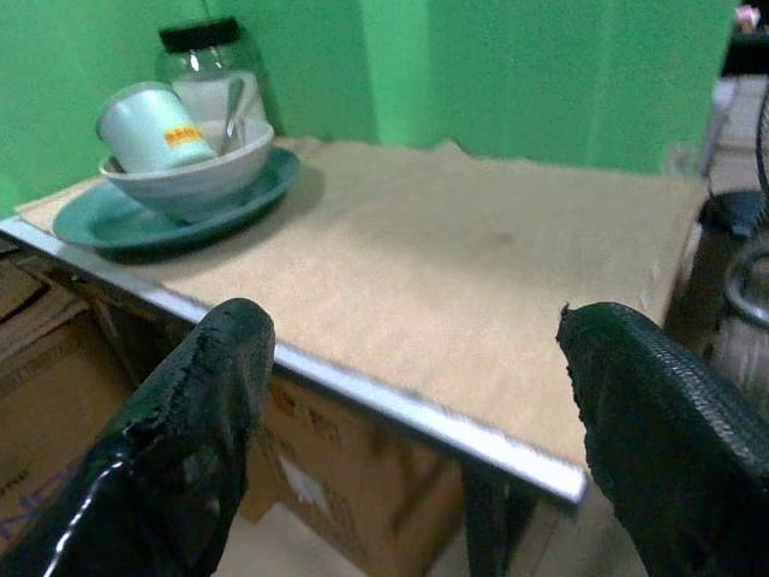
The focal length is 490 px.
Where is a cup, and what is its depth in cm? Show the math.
Location: (145, 125)
Endpoints: (116, 158), (185, 112)
Size in the image = √((185 − 116)² + (158 − 112)²) = 83 px
Real size ≈ 7.2 cm
Distance = focal length × real size / size in the image = 490 × 7.2 / 83 = 42.5 cm
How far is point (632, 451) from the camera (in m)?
0.075
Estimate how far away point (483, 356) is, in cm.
26.0
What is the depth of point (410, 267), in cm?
34.8
